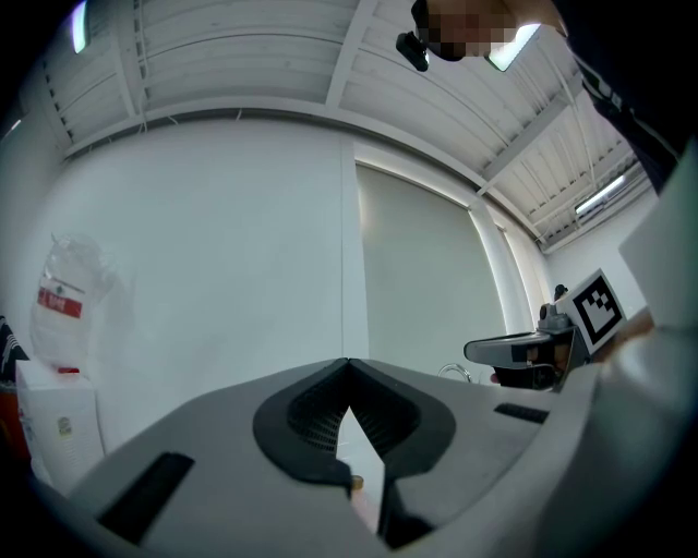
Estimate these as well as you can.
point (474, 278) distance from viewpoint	123.8 centimetres
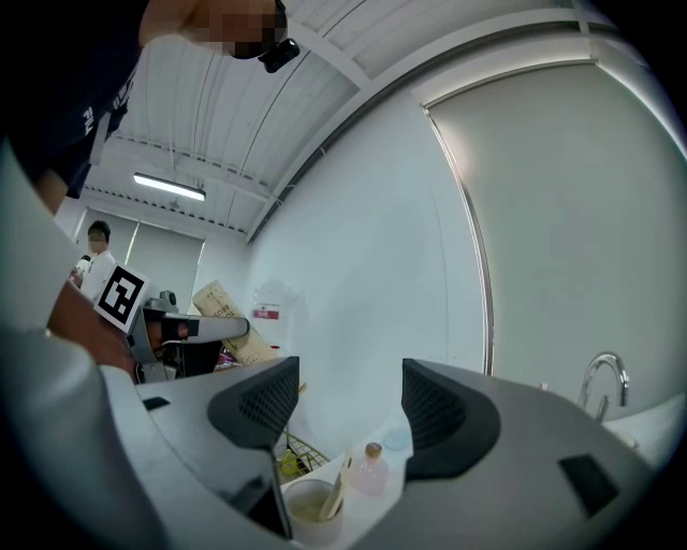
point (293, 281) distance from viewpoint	124.9 centimetres
